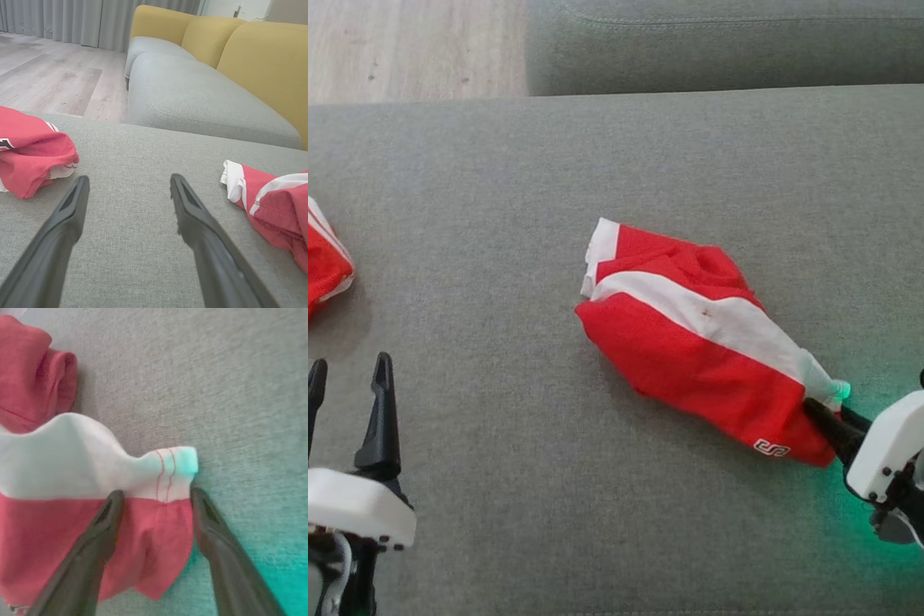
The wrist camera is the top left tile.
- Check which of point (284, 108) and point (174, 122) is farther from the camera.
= point (284, 108)
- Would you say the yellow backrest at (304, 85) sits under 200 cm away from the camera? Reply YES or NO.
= YES
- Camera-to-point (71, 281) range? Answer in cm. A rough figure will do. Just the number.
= 16
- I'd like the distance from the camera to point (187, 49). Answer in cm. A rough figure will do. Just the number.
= 229
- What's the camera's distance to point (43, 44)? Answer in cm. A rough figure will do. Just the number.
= 276
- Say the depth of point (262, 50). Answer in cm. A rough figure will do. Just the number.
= 115
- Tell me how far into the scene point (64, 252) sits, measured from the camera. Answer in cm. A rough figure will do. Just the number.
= 7
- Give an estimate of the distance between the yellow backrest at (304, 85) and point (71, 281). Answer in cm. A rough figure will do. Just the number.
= 100
